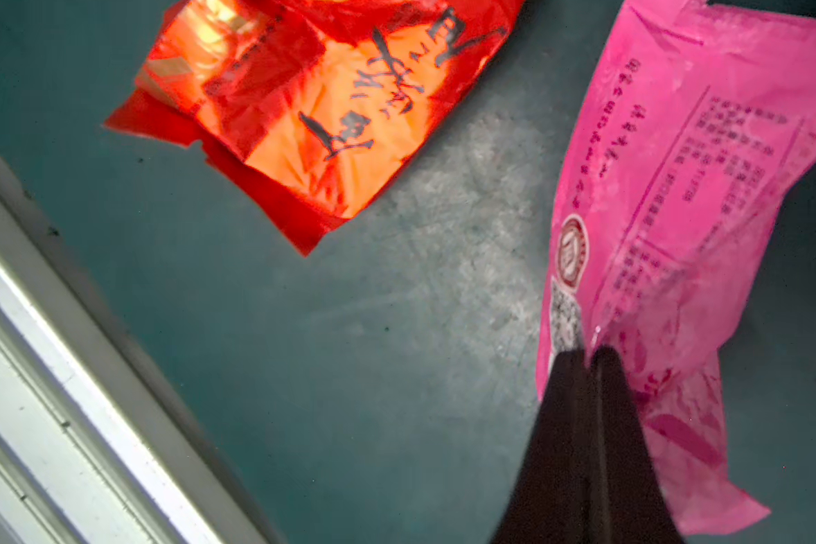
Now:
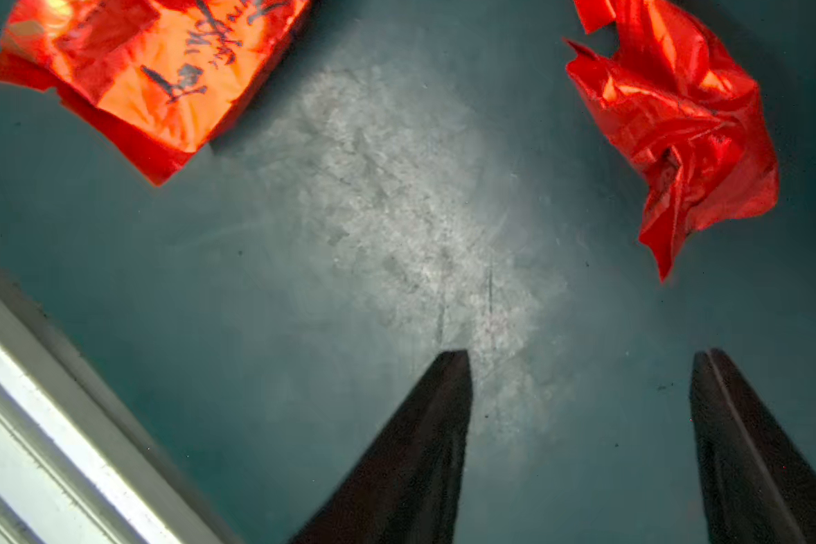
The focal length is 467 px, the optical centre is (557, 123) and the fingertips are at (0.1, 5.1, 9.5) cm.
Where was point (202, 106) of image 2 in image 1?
[366, 164]
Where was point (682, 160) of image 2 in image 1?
out of view
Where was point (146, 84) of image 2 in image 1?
[303, 135]
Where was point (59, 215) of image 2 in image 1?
[184, 269]
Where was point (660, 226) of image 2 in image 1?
out of view
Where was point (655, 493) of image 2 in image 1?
out of view
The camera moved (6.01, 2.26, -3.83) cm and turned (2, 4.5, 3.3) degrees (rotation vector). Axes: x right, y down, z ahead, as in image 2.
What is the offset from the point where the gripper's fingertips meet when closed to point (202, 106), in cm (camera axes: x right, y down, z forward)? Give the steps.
In image 1: (366, 164)
Lens distortion: small
Corrected for the turn = (366, 164) rotated by (-2, -4.5, -3.3) degrees = (324, 195)
Disparity in x = 324 - 202 = 122 px
Pixels from centre = 324 - 557 = -233 px
Depth = (focal length * move right - pixels from centre * move ahead) / disparity = (467 * 6.01 - (-233) * (-3.83)) / 122 = (2806.67 - 892.39) / 122 = 1914.28 / 122 = 15.7 cm
Right of the camera = (x - centre x) * depth / focal length = (202 - 557) * 15.7 / 467 = -11.9 cm
Down from the camera = (y - centre y) * depth / focal length = (106 - 123) * 15.7 / 467 = -0.6 cm
From the fingertips = (right, down, depth) - fingertips = (-11.9, -0.6, 15.7) - (0.1, 5.1, 9.5) = (-12.0, -5.7, 6.2) cm
Between the fingers? no
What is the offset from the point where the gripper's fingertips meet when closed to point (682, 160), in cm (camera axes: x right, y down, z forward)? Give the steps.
In image 1: out of view, so can't triangulate
Estimated depth ~ 13.7 cm
Right of the camera = (x - centre x) * depth / focal length = (682 - 557) * 13.7 / 467 = 3.7 cm
Down from the camera = (y - centre y) * depth / focal length = (160 - 123) * 13.7 / 467 = 1.1 cm
From the fingertips = (right, down, depth) - fingertips = (3.7, 1.1, 13.7) - (0.1, 5.1, 9.5) = (3.6, -4.0, 4.2) cm
Between the fingers? no
